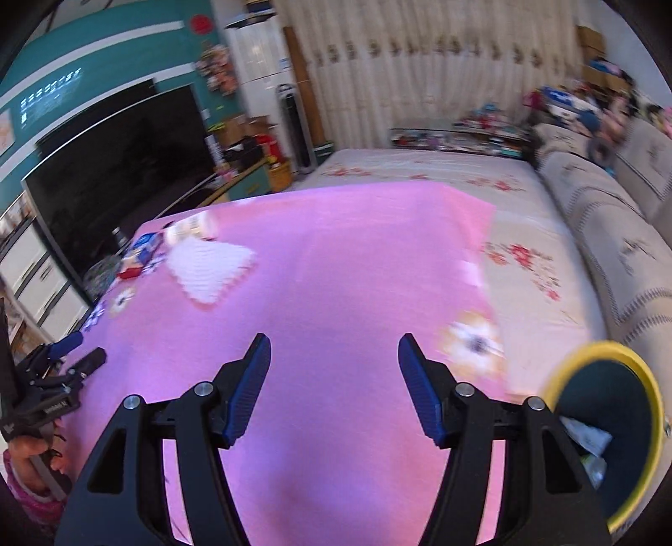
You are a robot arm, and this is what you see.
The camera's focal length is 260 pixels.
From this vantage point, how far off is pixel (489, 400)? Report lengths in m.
0.066m
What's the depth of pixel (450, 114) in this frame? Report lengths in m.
2.006m
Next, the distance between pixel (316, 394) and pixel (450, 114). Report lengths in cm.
274.7cm
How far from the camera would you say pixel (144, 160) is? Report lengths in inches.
50.6in
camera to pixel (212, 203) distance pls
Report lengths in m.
1.593m
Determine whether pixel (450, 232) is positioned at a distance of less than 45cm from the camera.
yes
